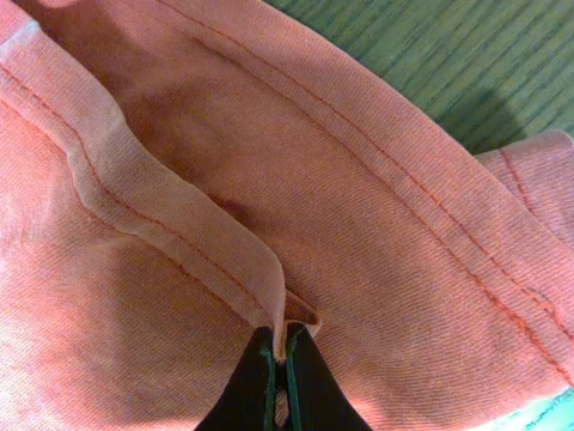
Input: Estimate the distance between the camera and the spot at (171, 321). Report lengths in centimeters. Digits only.
Output: 10.6
Input: What distance is the spot at (313, 370) from the camera at, in centimeters? Digits only.
Output: 7.0
Input: What distance is the spot at (260, 274) from the camera at, in centimeters? Digits only.
Output: 10.4
Input: what is distance of the spot at (242, 297) to the camera
Report lengths in centimeters. Digits only.
Output: 10.5
